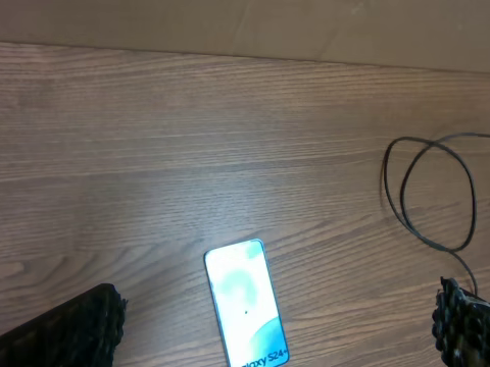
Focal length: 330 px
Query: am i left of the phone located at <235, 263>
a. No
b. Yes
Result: a
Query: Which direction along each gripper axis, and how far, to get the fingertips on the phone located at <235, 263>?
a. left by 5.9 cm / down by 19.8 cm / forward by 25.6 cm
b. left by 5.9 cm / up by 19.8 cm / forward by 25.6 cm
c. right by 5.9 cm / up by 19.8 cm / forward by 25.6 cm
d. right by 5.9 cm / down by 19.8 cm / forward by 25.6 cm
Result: a
